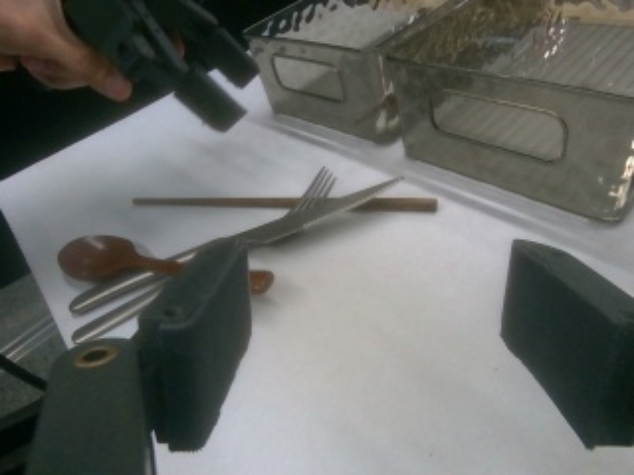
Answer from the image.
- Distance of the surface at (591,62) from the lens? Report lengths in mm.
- Around 342 millimetres.
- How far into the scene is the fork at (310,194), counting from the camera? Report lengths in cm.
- About 30.7 centimetres from the camera.
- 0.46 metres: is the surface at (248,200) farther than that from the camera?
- No
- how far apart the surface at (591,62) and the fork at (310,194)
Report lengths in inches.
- I'd say 10.2 inches.
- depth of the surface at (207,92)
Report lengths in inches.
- It's about 10.4 inches away.
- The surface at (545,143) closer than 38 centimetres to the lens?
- Yes
